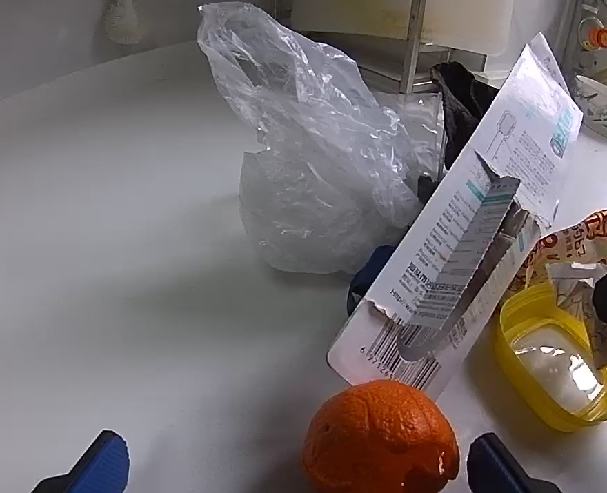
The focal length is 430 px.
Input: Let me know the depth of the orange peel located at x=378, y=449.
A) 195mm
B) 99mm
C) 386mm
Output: B
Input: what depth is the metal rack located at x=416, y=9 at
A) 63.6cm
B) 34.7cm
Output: B
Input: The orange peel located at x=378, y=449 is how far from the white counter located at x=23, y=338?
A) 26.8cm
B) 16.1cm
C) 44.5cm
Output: B
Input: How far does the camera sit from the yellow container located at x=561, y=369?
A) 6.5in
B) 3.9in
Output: A
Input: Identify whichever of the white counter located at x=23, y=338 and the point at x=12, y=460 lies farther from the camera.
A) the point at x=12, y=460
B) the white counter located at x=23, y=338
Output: B
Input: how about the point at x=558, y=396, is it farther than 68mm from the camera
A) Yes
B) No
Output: A
